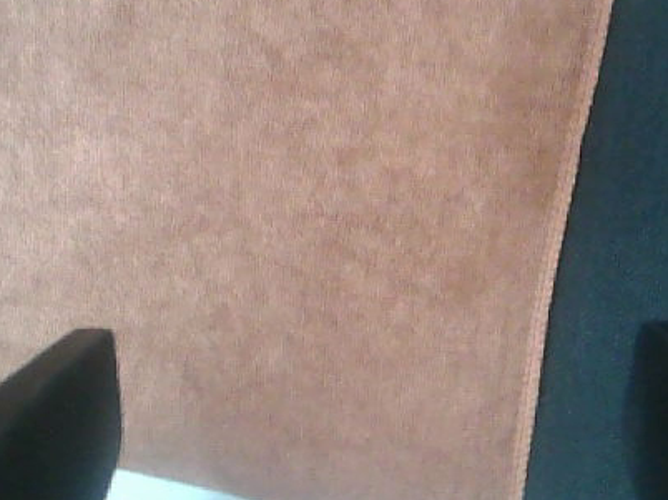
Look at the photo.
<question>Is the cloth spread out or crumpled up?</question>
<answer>It is spread out flat.</answer>
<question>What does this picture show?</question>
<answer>A close-up of an orange-brown cloth with a stitched edge, next to a dark surface, with dark gripper fingers at the lower corners.</answer>
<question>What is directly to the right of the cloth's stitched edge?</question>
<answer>A dark bluish surface</answer>
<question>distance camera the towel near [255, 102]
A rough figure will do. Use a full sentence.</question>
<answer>Looking through the camera, the towel near [255, 102] is about 273 millimeters away.</answer>
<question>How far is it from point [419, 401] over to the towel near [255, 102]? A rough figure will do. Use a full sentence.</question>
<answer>Between point [419, 401] and the towel near [255, 102], the distance is 113 millimeters.</answer>
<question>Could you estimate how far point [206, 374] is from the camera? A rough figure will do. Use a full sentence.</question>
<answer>Relative to the camera, point [206, 374] sits at a depth of 306 millimeters.</answer>
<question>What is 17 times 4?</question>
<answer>It is 68</answer>
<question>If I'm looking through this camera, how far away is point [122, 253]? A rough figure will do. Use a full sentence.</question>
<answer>The distance from the camera to point [122, 253] is 306 millimeters.</answer>
